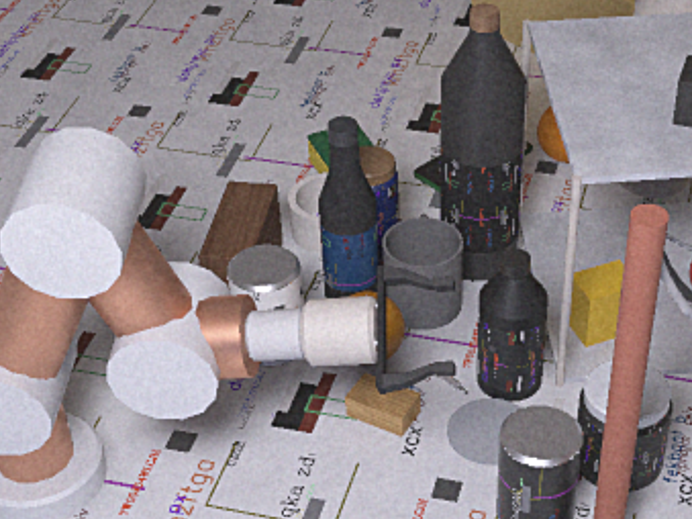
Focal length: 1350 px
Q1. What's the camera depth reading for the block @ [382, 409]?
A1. 132 centimetres.

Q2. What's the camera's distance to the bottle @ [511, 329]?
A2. 130 centimetres.

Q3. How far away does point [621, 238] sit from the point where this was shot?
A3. 154 centimetres.

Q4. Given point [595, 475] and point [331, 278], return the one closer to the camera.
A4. Point [595, 475].

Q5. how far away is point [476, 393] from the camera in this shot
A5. 137 centimetres.

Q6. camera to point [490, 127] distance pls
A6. 138 centimetres.

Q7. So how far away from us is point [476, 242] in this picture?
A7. 147 centimetres.

